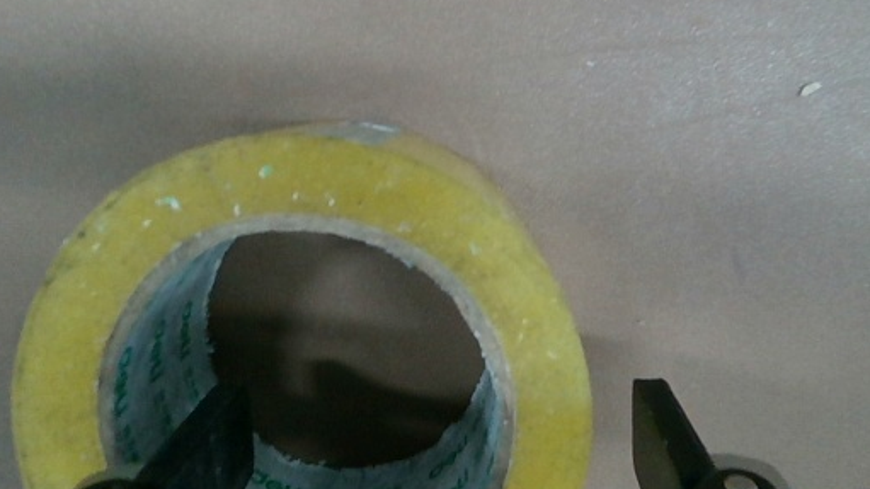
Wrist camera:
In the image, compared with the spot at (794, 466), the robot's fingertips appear higher.
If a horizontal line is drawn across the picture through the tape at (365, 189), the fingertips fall below it.
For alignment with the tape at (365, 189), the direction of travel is left.
